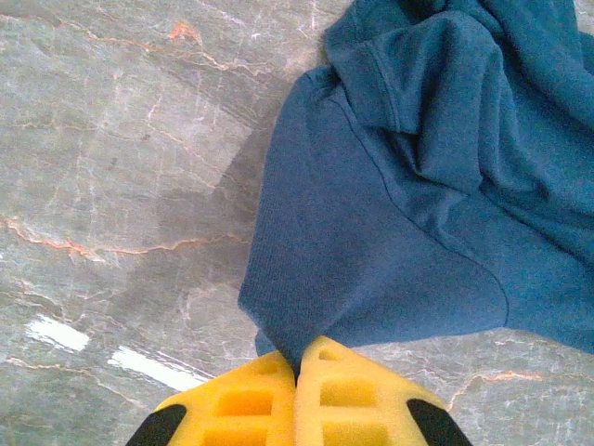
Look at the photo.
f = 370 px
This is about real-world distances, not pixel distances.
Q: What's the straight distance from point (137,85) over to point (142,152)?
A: 4 cm
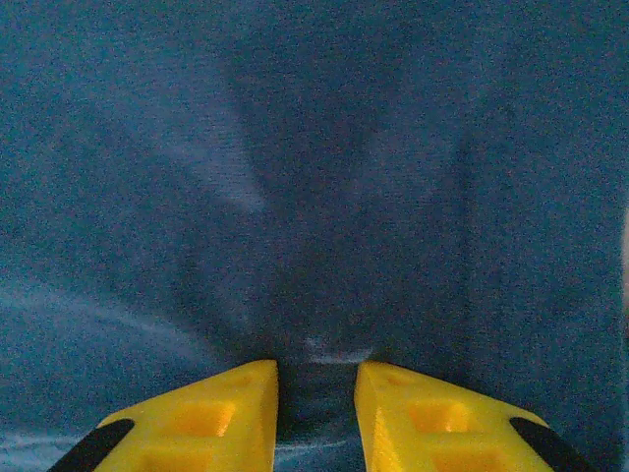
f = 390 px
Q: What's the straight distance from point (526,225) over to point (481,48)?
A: 3 cm
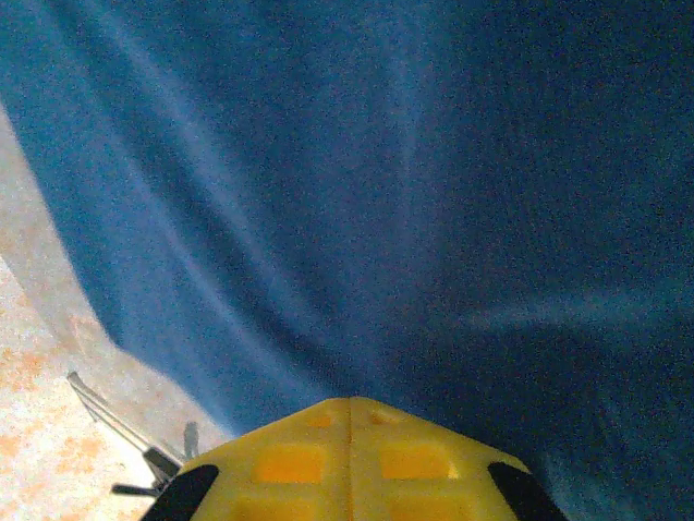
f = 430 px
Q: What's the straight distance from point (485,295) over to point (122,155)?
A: 11 cm
